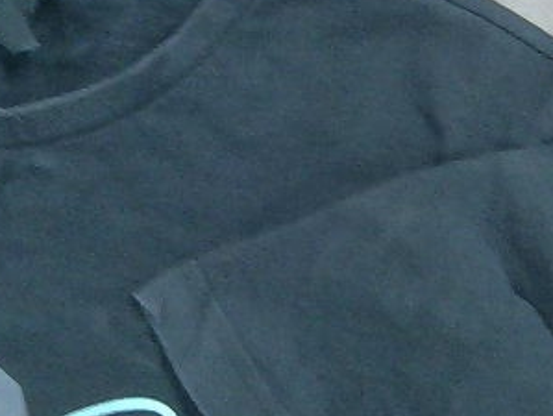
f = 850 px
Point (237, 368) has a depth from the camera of 0.314 meters.
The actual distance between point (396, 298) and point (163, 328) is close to 0.087 meters.
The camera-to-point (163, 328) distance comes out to 0.315 meters.
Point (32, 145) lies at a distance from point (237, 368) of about 0.113 meters.
